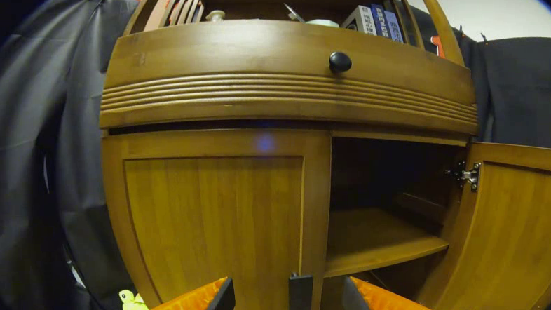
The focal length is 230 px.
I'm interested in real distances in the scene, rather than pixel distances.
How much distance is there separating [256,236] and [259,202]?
0.045m

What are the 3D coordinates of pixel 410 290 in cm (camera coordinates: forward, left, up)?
(35.5, -30.8, -34.4)

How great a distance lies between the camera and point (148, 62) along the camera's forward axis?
204mm

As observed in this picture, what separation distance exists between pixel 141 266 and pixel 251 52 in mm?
307

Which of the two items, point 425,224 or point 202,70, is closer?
point 202,70

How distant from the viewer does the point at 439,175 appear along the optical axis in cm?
33.6

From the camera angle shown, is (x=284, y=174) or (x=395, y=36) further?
(x=395, y=36)

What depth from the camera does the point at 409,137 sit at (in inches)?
9.86

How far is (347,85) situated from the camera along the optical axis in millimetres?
229

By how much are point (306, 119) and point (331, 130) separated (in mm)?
34

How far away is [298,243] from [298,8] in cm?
73.0

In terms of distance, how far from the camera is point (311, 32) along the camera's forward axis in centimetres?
21.9

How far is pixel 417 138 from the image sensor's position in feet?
0.831

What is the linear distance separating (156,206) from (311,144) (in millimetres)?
185

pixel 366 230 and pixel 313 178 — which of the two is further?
pixel 366 230

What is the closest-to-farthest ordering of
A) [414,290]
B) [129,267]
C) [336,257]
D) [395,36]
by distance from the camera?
[129,267] → [336,257] → [414,290] → [395,36]

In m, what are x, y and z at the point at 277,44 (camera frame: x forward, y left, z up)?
(0.218, 0.000, 0.137)

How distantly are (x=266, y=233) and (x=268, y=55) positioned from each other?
220 mm

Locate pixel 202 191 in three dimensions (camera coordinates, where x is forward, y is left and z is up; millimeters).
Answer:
(223, 76, -41)

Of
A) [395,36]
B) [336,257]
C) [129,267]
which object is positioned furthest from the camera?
[395,36]

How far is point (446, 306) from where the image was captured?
0.750 ft

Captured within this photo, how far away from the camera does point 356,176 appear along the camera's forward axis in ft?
1.775

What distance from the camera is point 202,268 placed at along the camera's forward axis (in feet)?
0.743
